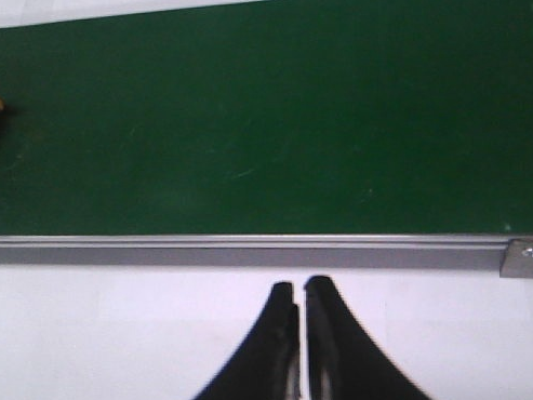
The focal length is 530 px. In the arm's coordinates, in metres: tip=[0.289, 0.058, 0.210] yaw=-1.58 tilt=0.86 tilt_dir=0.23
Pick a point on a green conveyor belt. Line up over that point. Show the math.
Green conveyor belt: at (471, 106)
Going straight down, the gripper lands at: (388, 378)
Offset right in the image ≈ 0.056 m
Offset up in the image ≈ 0.126 m
Image right, in the arm's axes = (cos(yaw), sin(yaw)) = (cos(-1.58), sin(-1.58)) = (-0.009, -1.000)
Image up, in the arm's axes = (-sin(yaw), cos(yaw)) = (1.000, -0.009)
Move = offset right × image right + offset up × image up = 0.056 × (-0.009, -1.000) + 0.126 × (1.000, -0.009) = (0.125, -0.057) m
Goal = tip + move = (0.289, 0.058) + (0.125, -0.057) = (0.414, 0.001) m
Distance to move = √(0.125² + (-0.057)²) = 0.137 m
Already lined up (within 0.02 m)? 0.137 ≥ 0.02, so no
